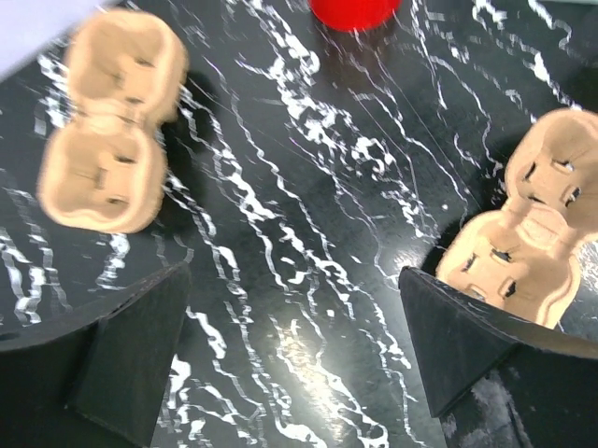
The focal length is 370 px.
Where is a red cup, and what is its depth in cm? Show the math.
Location: (341, 14)
Endpoints: (315, 15), (391, 15)
Apparent span = 391 - 315 = 76 px
True span: about 8.1 cm
Depth = focal length * true span / apparent span = 370 * 8.1 / 76 = 39.4 cm
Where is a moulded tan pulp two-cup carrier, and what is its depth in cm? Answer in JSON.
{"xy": [103, 173], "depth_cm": 38.0}
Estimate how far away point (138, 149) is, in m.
0.345
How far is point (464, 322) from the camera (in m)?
0.093
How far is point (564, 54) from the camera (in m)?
0.361
